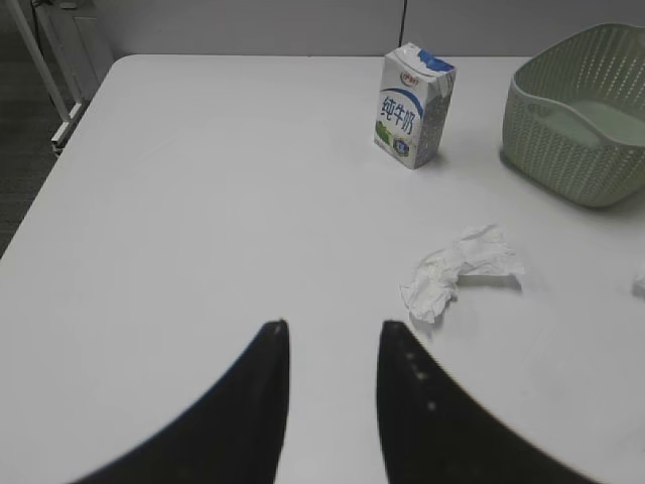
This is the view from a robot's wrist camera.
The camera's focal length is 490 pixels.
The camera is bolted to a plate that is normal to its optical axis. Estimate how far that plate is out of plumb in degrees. 49
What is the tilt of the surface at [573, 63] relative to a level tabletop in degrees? 84
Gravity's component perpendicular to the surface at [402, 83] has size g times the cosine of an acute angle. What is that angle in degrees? 87
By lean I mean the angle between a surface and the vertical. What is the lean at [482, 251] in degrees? 88
